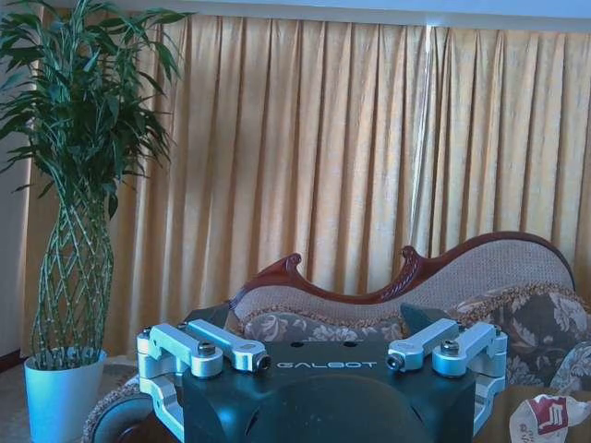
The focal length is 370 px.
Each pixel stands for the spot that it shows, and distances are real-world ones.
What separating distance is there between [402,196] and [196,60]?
1.594 metres

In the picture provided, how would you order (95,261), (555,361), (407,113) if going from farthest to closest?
(407,113)
(95,261)
(555,361)

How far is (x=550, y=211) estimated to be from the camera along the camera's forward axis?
2.284 metres

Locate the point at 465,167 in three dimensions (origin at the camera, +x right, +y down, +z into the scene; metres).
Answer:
(1.087, -0.380, 2.329)

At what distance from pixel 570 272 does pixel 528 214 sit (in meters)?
0.652

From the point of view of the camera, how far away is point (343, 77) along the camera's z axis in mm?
2313

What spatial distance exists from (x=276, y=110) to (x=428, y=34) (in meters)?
1.084

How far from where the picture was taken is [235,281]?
2372mm

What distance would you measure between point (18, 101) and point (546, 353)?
2402 millimetres

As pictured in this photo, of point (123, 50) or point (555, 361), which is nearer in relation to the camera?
point (555, 361)

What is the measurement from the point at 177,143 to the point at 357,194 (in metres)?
1.211

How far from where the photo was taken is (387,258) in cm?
229.0

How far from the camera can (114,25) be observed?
179.1 centimetres

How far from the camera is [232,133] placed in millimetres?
2354

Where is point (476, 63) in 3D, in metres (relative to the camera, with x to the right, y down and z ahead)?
(1.151, -1.051, 2.317)

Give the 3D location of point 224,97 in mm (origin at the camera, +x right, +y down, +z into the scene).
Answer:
(-467, -838, 2351)

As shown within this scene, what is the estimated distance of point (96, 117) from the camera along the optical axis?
1.617 meters

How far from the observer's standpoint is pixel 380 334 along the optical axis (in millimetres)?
1535

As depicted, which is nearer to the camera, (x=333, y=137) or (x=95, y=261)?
(x=95, y=261)

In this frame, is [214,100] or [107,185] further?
[214,100]

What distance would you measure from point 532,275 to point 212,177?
1859 mm

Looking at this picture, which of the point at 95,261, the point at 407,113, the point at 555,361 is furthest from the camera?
the point at 407,113

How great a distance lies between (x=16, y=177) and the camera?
7.447ft
